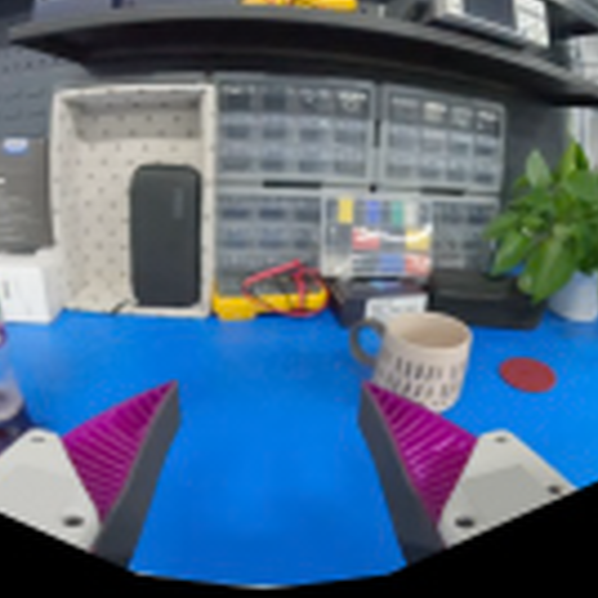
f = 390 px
Along the viewing direction, how far away is the woven cup at column 426, row 359 (cm)?
35.5

Along the viewing direction, how far away is pixel column 29, row 479 (cm)?
7.3

Along the viewing direction, how far away is the blue table at column 256, row 452 (cm)?
33.7

Along the viewing direction, how far away is pixel column 341, row 229 (cm)?
61.5

